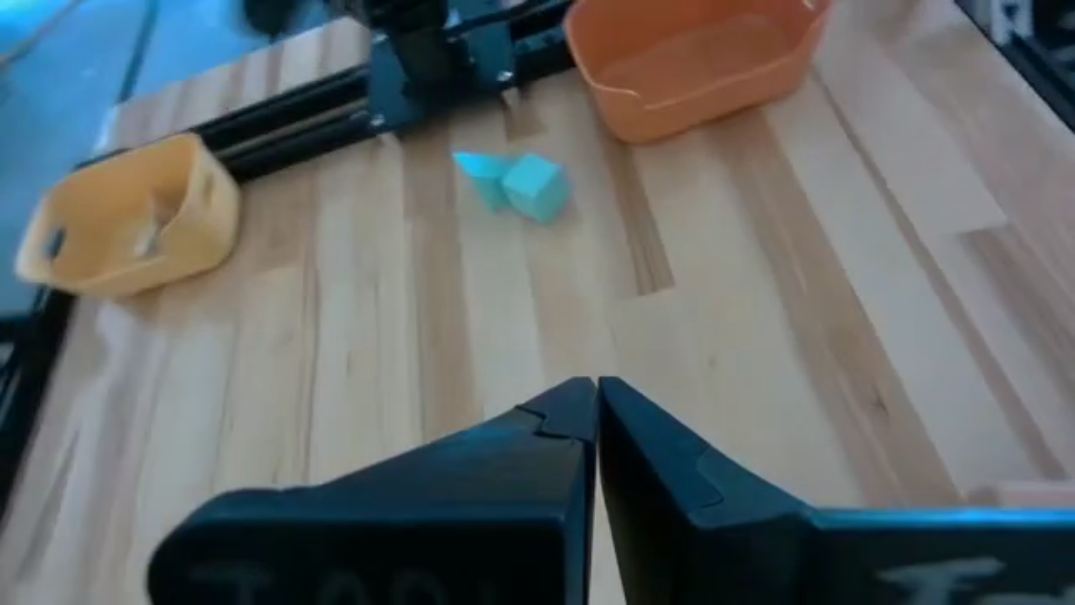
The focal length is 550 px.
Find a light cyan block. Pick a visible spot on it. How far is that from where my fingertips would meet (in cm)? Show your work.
Where the fingertips would meet: at (593, 403), depth ~ 11.0 cm
Light cyan block: at (534, 178), depth ~ 35.2 cm
Ahead = object depth - fingertip depth = 35.2 - 11.0 = 24.2 cm
Right of the fingertips ~ -1.5 cm
Down from the fingertips ~ -10.2 cm
Total distance = sqrt(ahead**2 + right**2 + down**2) = sqrt(24.2**2 + (-1.5)**2 + (-10.2)**2) = 26.3 cm
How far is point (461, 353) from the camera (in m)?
0.34
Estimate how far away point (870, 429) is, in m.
0.26
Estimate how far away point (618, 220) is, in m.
0.35
